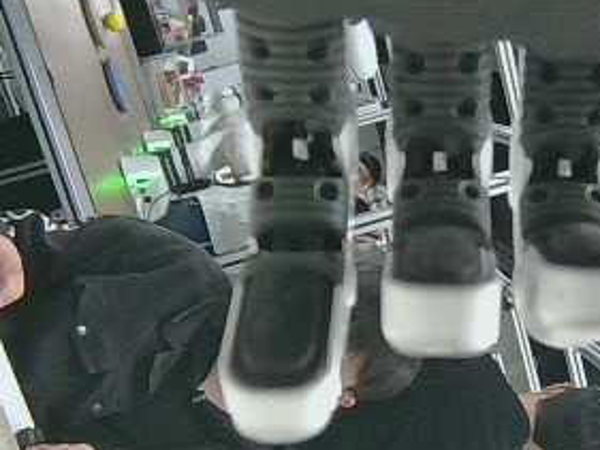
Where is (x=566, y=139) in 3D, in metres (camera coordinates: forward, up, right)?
(0.162, 0.014, 0.045)

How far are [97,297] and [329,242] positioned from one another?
4.306 ft

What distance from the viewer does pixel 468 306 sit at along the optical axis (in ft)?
0.558

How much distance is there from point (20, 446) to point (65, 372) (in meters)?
0.241

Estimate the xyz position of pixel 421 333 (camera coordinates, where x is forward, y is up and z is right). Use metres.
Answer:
(0.171, -0.019, 0.021)

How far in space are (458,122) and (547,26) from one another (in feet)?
0.250

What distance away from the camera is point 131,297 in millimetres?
1454

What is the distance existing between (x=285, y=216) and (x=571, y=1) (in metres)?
0.080

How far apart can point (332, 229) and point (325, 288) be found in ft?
0.035

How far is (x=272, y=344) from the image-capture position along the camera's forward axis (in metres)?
0.149

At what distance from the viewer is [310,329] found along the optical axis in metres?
0.153

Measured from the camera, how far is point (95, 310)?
1432mm

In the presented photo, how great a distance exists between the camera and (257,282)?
15.9 cm

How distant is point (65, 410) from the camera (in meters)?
1.399

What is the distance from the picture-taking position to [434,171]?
0.577ft

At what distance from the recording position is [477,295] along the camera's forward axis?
171mm

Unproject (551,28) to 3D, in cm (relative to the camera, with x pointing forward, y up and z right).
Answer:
(9.7, 2.0, 2.5)
